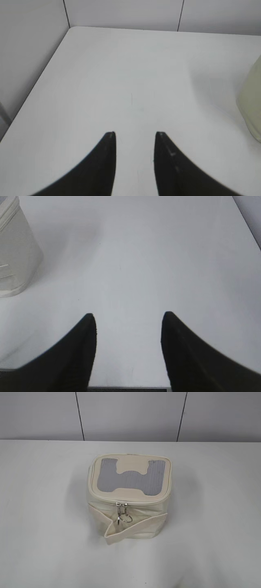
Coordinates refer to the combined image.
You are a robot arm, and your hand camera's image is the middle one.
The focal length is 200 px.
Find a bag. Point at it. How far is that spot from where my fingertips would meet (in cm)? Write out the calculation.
Where the fingertips would meet: at (129, 328), depth: about 12.1 cm
Bag: at (16, 249), depth: about 34.1 cm
Forward = object depth - fingertip depth = 34.1 - 12.1 = 22.0 cm
Right of the fingertips: about -19.3 cm
Down from the fingertips: about -8.8 cm
Total distance = sqrt(forward^2 + right^2 + down^2) = sqrt(22.0^2 + (-19.3)^2 + (-8.8)^2) = 30.6 cm
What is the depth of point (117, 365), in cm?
29.8
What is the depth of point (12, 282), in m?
0.366
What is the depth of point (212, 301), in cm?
35.8
